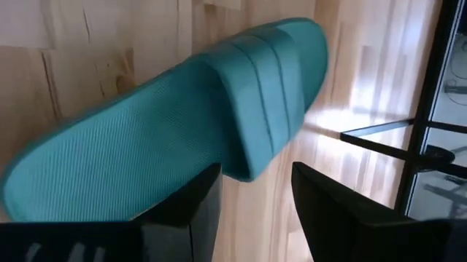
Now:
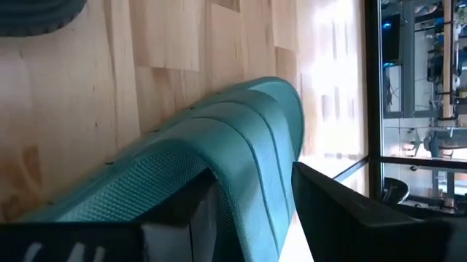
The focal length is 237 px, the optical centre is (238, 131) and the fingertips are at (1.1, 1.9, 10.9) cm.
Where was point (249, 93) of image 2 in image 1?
[271, 30]
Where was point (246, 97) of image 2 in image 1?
[266, 33]
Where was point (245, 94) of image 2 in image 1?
[267, 31]
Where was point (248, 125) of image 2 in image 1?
[258, 55]
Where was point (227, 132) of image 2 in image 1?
[239, 56]
